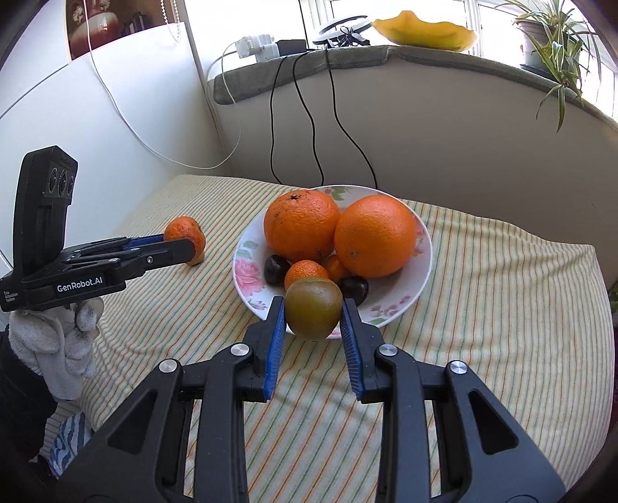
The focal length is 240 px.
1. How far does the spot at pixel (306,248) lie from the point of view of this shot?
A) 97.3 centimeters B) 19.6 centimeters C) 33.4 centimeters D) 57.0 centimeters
B)
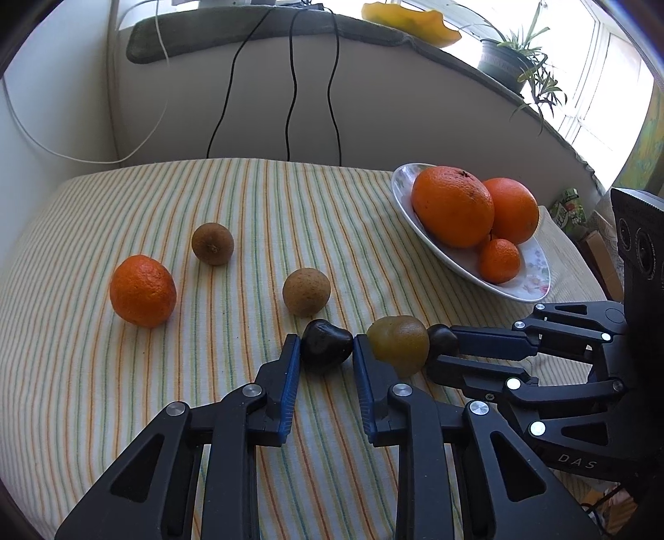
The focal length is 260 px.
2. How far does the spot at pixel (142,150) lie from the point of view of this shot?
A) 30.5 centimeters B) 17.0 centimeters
A)
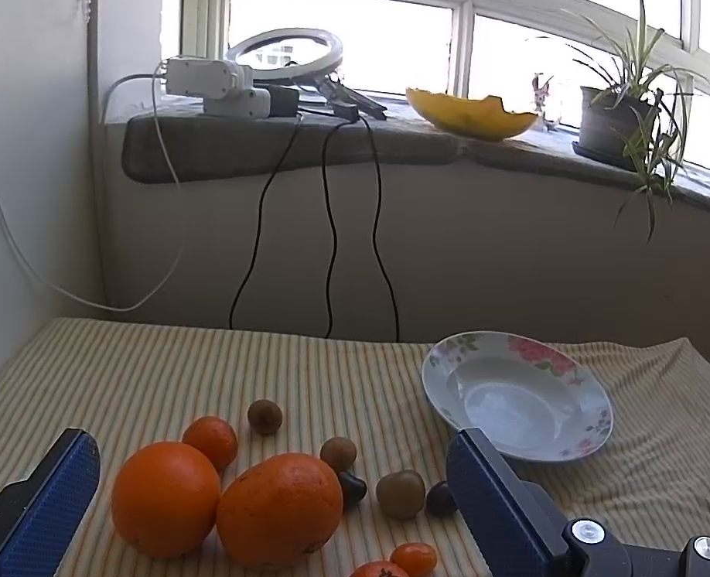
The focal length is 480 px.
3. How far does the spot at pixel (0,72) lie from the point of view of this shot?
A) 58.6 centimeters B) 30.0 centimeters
B)
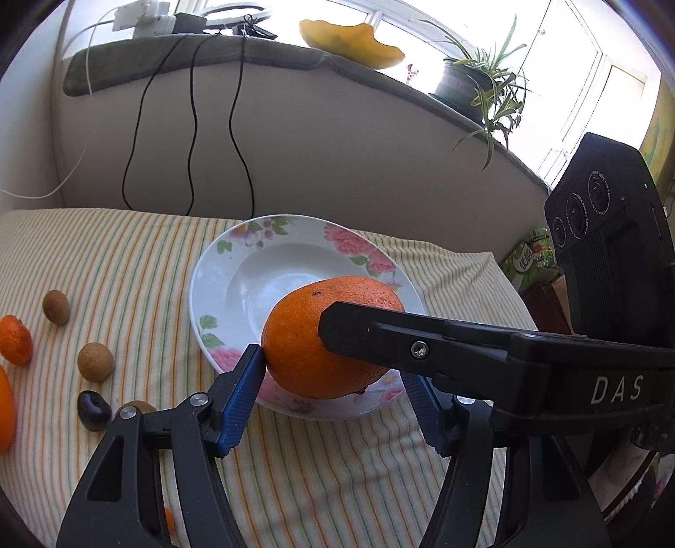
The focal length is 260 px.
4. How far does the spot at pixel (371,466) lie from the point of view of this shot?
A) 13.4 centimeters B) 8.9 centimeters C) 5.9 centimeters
A)
